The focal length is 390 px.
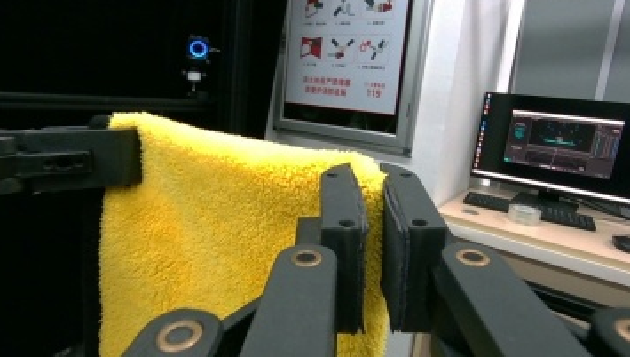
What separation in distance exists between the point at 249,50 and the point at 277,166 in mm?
1315

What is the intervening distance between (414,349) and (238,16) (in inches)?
53.26

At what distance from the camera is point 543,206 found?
143.1 cm

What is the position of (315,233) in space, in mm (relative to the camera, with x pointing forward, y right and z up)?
(86, 0, -12)

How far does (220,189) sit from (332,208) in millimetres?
77

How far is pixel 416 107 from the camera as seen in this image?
50.85 inches

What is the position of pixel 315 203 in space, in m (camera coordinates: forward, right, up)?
(0.121, 0.000, -0.008)

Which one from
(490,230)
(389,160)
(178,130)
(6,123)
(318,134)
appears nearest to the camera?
(178,130)

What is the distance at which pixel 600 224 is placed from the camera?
1.30m

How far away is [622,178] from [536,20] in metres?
0.75

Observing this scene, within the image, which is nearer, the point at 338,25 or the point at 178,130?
the point at 178,130

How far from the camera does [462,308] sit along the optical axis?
0.200 ft

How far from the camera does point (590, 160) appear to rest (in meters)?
1.35

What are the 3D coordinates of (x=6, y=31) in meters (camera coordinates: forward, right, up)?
(0.974, -0.762, 0.365)

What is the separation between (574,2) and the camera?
58.71 inches

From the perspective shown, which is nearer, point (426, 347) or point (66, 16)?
point (66, 16)

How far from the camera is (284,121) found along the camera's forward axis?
160.6cm

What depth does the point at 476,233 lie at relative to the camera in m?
1.22

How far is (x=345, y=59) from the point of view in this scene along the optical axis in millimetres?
1414

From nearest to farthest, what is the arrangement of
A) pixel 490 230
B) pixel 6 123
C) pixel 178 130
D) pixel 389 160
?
1. pixel 178 130
2. pixel 6 123
3. pixel 490 230
4. pixel 389 160

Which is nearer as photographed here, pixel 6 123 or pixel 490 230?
pixel 6 123

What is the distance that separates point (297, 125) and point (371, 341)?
1506 mm

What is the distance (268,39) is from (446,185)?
815 millimetres
